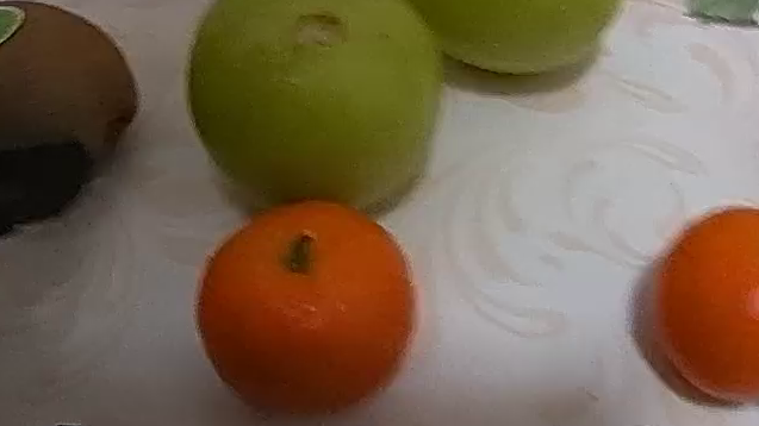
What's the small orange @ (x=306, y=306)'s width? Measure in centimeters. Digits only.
3.7
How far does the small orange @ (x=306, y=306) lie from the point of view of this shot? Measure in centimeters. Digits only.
11.5
